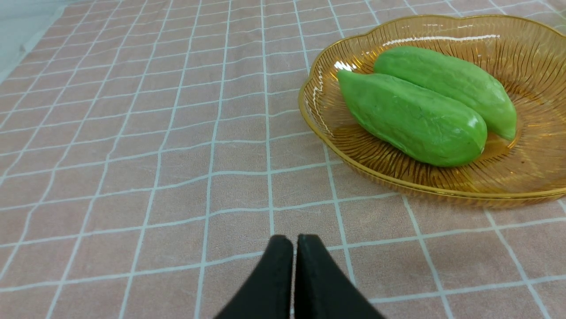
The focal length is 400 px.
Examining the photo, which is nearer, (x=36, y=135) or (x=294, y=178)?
(x=294, y=178)

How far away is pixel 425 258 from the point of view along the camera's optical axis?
0.24 metres

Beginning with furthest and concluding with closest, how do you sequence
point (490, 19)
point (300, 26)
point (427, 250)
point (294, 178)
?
point (300, 26) > point (490, 19) > point (294, 178) > point (427, 250)

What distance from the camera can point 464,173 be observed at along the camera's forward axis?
288mm

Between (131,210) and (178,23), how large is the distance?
353 mm

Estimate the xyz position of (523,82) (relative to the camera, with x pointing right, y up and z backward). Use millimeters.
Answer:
(209, 72, -352)

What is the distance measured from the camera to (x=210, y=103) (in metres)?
0.40

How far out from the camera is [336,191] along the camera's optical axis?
293 mm

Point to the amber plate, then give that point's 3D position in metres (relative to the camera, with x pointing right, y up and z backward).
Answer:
[522,57], at (0.211, 0.095, -0.357)

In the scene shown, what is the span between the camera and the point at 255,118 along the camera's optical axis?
1.219 feet

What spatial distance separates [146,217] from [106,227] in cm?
2.9

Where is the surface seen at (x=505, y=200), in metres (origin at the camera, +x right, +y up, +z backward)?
(0.130, -0.021, -0.237)

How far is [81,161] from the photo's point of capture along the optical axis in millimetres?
358

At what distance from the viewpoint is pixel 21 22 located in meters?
0.64

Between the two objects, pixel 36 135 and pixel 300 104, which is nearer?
pixel 300 104

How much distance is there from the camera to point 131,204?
310 millimetres

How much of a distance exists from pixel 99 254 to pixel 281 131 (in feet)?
0.56

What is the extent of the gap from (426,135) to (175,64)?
318 millimetres
